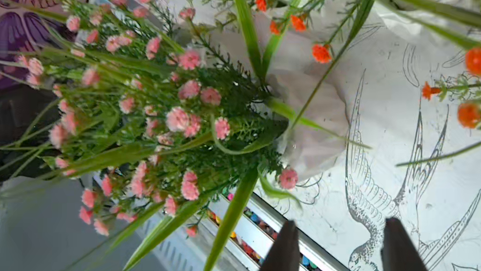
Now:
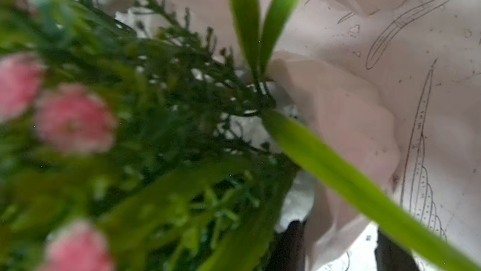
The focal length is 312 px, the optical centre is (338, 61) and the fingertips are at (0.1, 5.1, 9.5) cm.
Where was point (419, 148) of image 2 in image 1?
[356, 121]
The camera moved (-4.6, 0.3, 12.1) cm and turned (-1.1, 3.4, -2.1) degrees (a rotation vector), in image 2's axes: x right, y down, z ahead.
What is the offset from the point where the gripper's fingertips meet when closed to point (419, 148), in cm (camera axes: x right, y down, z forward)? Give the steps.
Same point in image 1: (356, 121)
Lens distortion: small
With the camera's turn undone = (356, 121) rotated by (1.1, -3.4, 2.1) degrees = (335, 115)
Parallax in x = 335 - 419 = -84 px
Pixels from centre = 335 - 338 = -3 px
Depth = (focal length · move right - pixels from centre · move ahead) / parallax = (312 · (-4.6) - (-3) · 12.1) / (-84) = (-1435.2 - (-36.3)) / (-84) = -1398.9 / (-84) = 16.7 cm
Right of the camera ≈ 4.3 cm
Down from the camera ≈ 4.3 cm
From the fingertips = (right, down, depth) - fingertips = (4.3, 4.3, 16.7) - (0.1, 5.1, 9.5) = (4.2, -0.8, 7.2) cm
Would the fingertips close on that exact spot? no
